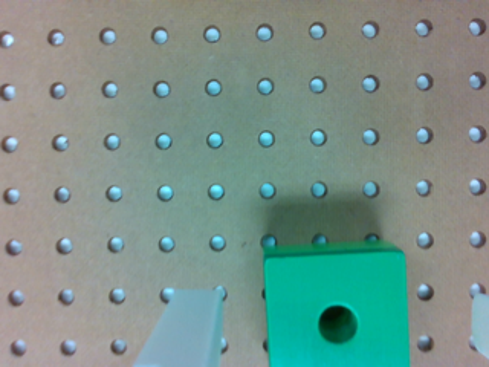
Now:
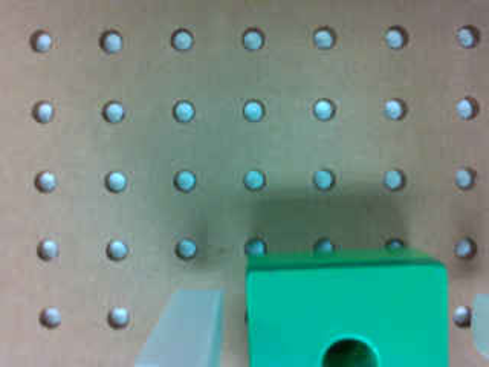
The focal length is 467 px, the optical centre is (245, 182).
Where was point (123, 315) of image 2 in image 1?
[171, 293]
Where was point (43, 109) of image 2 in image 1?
[112, 139]
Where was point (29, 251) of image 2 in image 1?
[102, 246]
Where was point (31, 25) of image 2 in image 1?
[102, 79]
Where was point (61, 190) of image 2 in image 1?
[126, 200]
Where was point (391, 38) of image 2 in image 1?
[367, 84]
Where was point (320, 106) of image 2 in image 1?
[315, 134]
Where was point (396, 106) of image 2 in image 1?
[371, 134]
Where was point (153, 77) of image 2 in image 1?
[192, 116]
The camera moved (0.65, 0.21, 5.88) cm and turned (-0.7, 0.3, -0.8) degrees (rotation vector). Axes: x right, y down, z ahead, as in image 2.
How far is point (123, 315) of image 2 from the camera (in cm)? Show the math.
In image 1: (171, 293)
Lens distortion: small
With the camera's turn undone = (171, 293) rotated by (0.7, -0.3, 0.8) degrees = (167, 286)
Disparity in x = 167 - 123 = 44 px
Pixels from centre = 167 - 245 = -78 px
Depth = (focal length * move right - pixels from centre * move ahead) / disparity = (467 * 0.65 - (-78) * 5.88) / 44 = (303.55 - (-458.64)) / 44 = 762.19 / 44 = 17.3 cm
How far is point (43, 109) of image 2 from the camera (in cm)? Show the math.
In image 1: (112, 139)
Lens distortion: small
With the camera's turn undone = (112, 139) rotated by (0.7, -0.3, 0.8) degrees = (110, 131)
Disparity in x = 110 - 43 = 67 px
Pixels from centre = 110 - 245 = -135 px
Depth = (focal length * move right - pixels from centre * move ahead) / disparity = (467 * 0.65 - (-135) * 5.88) / 67 = (303.55 - (-793.8)) / 67 = 1097.35 / 67 = 16.4 cm
